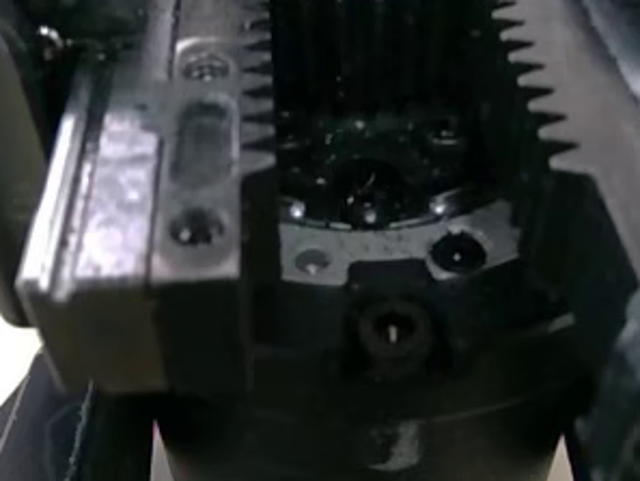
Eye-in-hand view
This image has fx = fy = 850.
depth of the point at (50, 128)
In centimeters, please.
5.9cm.
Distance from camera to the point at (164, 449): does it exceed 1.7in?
Yes.
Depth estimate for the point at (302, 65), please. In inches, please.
2.8in.
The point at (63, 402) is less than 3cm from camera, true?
No.
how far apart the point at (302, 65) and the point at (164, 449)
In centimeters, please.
3.9cm.
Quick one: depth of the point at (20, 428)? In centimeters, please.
6.5cm.
